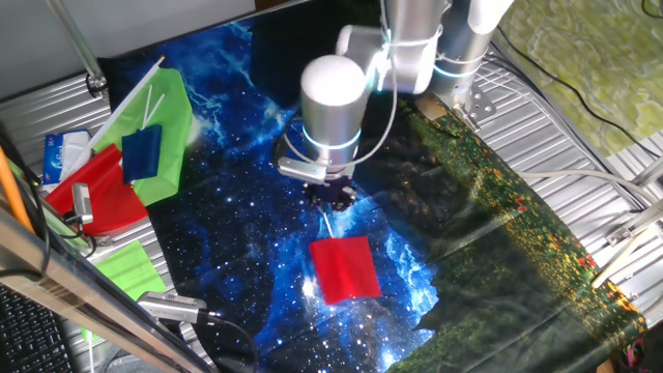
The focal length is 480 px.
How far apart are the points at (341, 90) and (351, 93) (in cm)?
1.9
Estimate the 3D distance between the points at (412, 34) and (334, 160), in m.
0.24
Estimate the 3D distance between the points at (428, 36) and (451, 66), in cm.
34.2
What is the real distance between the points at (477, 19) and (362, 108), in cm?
35.9
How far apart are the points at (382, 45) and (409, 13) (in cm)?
7.4
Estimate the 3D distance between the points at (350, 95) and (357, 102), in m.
0.03
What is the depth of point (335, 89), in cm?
66.3
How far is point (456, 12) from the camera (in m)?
0.95
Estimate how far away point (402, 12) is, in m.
0.71
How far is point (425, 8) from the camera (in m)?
0.70
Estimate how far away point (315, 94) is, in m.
0.68
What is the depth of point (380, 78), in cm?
77.6
